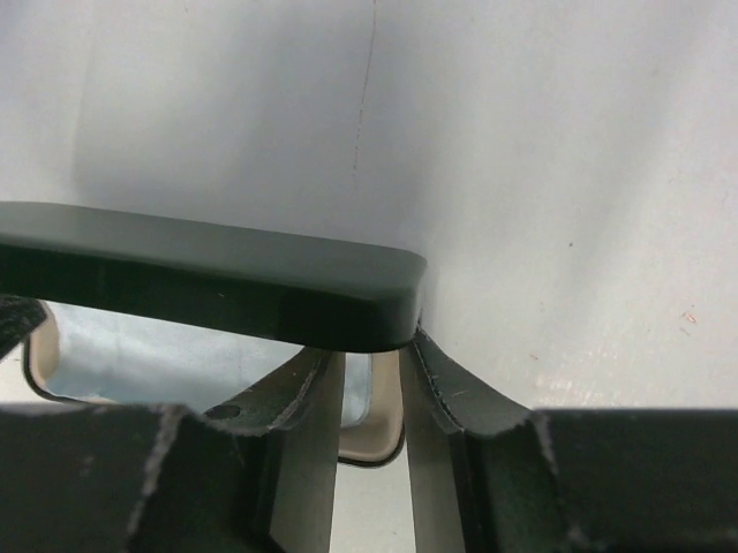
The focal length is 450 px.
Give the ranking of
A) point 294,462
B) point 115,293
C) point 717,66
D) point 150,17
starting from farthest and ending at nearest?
1. point 150,17
2. point 717,66
3. point 115,293
4. point 294,462

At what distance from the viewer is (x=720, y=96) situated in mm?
152

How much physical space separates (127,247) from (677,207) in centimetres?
17.5

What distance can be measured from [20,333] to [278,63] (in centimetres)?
13.2

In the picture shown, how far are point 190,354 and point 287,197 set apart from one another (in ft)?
0.258

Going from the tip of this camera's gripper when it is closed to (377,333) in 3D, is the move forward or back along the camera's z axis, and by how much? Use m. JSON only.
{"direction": "back", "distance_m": 0.051}

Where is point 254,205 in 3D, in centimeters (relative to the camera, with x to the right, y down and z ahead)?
(-4.9, -3.0, 18.4)

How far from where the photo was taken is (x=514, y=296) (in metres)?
0.169

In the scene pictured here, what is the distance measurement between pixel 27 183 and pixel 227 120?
0.332 ft

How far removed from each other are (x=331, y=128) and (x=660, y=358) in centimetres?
15.0

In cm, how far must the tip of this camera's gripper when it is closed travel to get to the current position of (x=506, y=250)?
6.1

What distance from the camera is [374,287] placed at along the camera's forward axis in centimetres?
10.0

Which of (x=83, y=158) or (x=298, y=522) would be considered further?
(x=83, y=158)

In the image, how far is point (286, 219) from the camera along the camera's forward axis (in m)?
0.182

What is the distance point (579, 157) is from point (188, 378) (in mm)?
179

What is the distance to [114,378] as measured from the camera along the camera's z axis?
7.91 inches

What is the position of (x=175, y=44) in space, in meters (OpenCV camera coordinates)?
(-0.082, -0.097, 0.184)

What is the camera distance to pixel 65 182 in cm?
19.8

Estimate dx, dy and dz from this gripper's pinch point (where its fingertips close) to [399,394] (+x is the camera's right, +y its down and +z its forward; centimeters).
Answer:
(1.1, 2.8, 2.6)

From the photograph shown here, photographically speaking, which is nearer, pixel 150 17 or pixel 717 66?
pixel 717 66

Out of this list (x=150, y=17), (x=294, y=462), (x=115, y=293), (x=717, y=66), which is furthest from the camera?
(x=150, y=17)

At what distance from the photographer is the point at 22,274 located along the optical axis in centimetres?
10.6

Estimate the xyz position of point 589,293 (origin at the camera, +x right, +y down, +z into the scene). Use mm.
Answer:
(79, 5, 164)

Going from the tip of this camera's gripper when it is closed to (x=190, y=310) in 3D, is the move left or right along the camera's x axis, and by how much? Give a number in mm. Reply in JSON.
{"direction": "left", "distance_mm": 40}

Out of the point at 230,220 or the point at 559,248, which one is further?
the point at 230,220

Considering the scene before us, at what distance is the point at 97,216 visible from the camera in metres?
0.166

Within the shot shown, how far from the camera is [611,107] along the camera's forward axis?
15.8 centimetres
